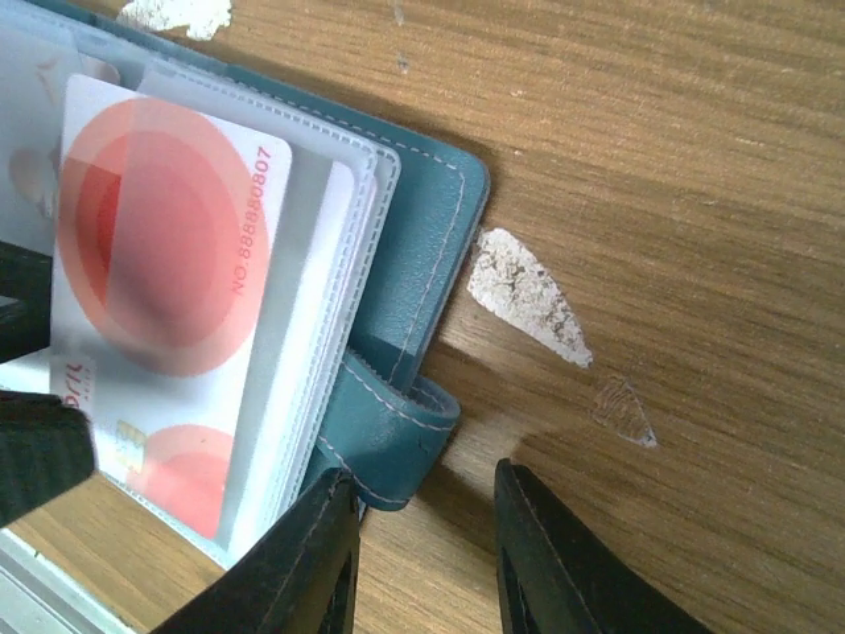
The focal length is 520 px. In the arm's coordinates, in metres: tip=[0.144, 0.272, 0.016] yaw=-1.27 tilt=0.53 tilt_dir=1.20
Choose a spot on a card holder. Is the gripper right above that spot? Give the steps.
Card holder: pixel (388, 422)
Spot straight below the gripper: (427, 496)
Offset right in the image ≈ -0.004 m
Offset up in the image ≈ 0.016 m
Image right, in the arm's axes = (cos(yaw), sin(yaw)) = (cos(-1.27), sin(-1.27)) = (0.296, -0.955)
Image up, in the arm's axes = (-sin(yaw), cos(yaw)) = (0.955, 0.296)
Move = offset right × image right + offset up × image up = -0.004 × (0.296, -0.955) + 0.016 × (0.955, 0.296) = (0.014, 0.009) m
Goal = tip + move = (0.144, 0.272) + (0.014, 0.009) = (0.158, 0.281) m
Distance to move = √(0.014² + 0.009²) = 0.017 m
Lined up (within 0.02 m)? 0.017 < 0.02, so yes
